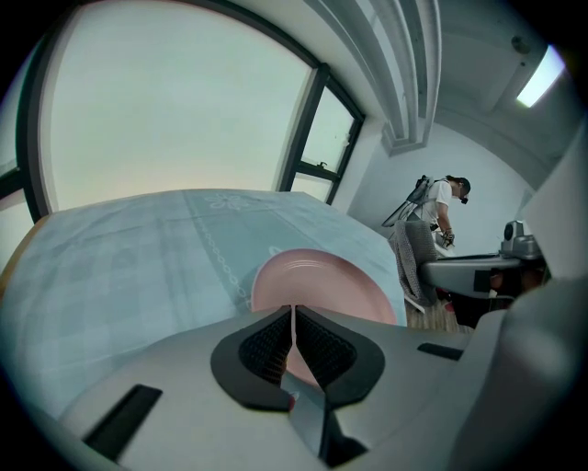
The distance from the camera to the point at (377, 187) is 210.0 cm.
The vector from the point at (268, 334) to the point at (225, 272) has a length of 18.5 cm.
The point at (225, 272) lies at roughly 22.4 cm from the camera.
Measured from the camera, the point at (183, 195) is 41.9 cm away.
